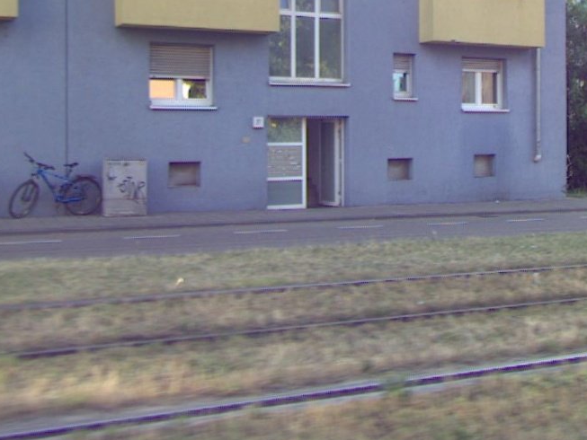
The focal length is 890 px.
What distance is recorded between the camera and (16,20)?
17137mm

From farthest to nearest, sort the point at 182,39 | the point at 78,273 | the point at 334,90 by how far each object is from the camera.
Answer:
the point at 334,90
the point at 182,39
the point at 78,273

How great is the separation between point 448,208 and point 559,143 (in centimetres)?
500

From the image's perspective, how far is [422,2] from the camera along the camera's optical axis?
20.5 metres

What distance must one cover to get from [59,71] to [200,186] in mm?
3600

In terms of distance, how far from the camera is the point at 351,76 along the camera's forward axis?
20.2 metres

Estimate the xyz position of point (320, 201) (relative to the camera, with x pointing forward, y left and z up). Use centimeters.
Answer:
(2131, -67, 43)

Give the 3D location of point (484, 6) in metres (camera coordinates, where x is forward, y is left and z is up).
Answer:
(20.84, -4.64, 4.97)

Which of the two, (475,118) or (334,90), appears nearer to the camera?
(334,90)

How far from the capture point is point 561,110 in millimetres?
22812

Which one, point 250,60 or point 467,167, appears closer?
point 250,60

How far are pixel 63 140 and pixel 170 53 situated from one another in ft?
9.19

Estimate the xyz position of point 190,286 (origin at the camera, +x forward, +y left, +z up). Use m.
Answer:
(8.16, 0.91, -0.56)

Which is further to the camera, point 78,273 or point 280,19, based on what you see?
point 280,19

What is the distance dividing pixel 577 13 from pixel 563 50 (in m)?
1.28

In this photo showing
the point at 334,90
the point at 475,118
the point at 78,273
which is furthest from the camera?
the point at 475,118

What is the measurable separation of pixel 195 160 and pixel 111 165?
1932 millimetres

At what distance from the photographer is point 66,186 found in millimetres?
17604

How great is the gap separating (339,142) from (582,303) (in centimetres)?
1396

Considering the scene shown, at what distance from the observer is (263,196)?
64.1 feet

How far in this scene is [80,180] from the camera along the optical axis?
17.7 meters

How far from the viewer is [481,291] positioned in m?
7.65

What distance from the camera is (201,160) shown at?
744 inches
